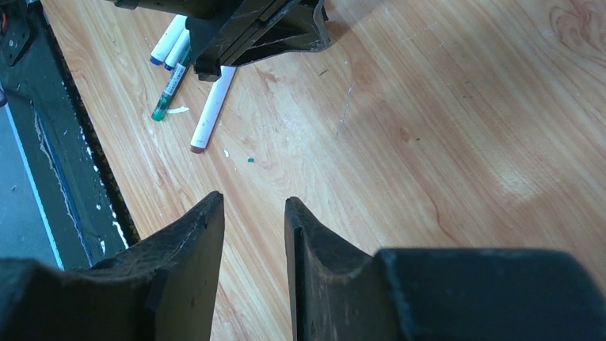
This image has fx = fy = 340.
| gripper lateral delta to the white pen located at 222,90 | 3 centimeters left. |
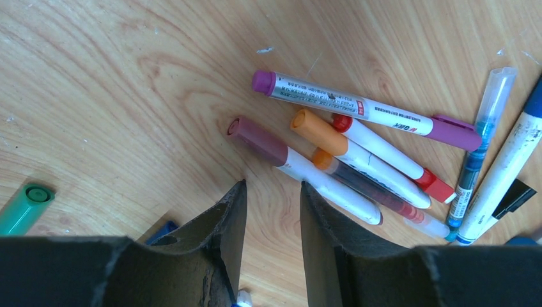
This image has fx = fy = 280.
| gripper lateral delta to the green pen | 11 centimeters left. |
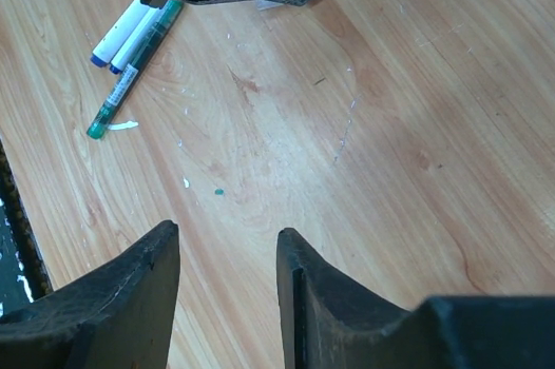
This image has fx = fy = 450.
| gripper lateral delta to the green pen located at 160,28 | 5 centimeters left. |
